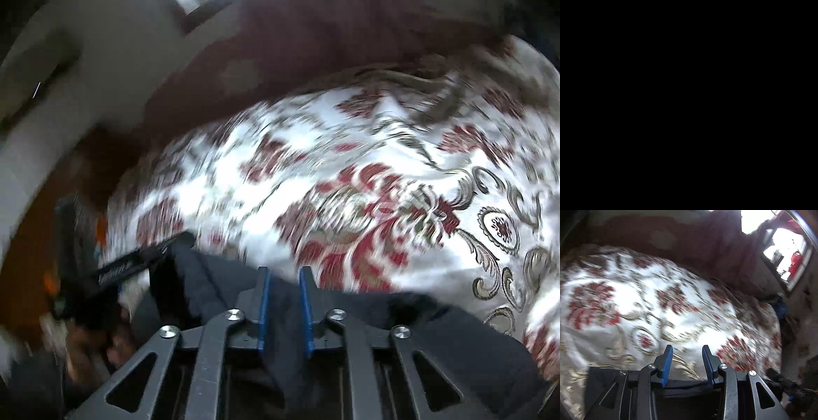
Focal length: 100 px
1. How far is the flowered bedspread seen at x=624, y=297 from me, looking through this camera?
20.4 cm
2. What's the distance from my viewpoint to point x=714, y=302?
45.5 cm
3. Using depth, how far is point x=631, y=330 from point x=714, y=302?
38.2 cm
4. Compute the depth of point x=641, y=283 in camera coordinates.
28.3 cm
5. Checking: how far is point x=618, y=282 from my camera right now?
21.2 cm
